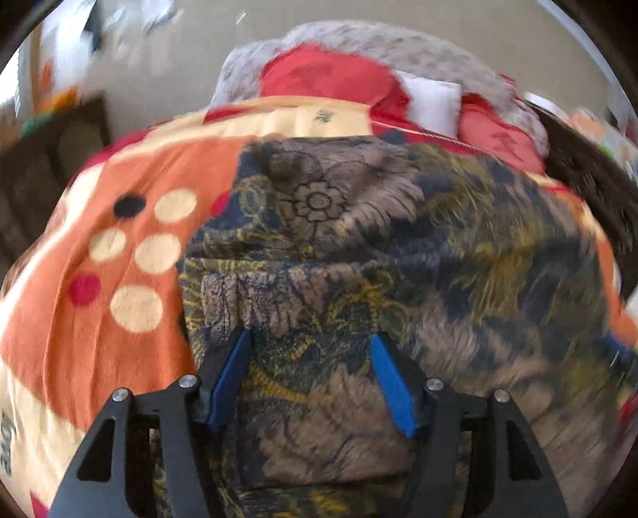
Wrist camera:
Operator: Estimate the camera's range to the white pillow @ (430, 99). Answer in centimetres. Leave out the unit.
Robot: 50.3
Operator: Can you estimate how far the spot at pixel (297, 310) is from the white pillow @ (430, 99), in centimetres? Leave out the unit.
Robot: 73.3
Operator: Determine whether the spot at pixel (297, 310) is positioned farther from the camera than the spot at pixel (175, 229). Answer yes or no.
Robot: no
Operator: Depth reading at the spot at pixel (343, 93), in centimetres? Leave out the unit.
Robot: 46.1
Operator: How far does the spot at pixel (286, 97) lie from the point of view of this shot, in centimetres? Leave out the unit.
Robot: 32.7
Operator: Compute the depth of the spot at pixel (349, 210) in camera coordinates. Answer in centimetres. Leave out the unit.
Robot: 14.4
Operator: Next: the spot at pixel (317, 292) or the spot at pixel (342, 101), which is closer to the camera?
Robot: spot at pixel (317, 292)
Operator: How far apart are the spot at pixel (286, 97) and the spot at pixel (343, 93) in real space, point to point, in centimetres? Leave out the unit.
Robot: 22.2
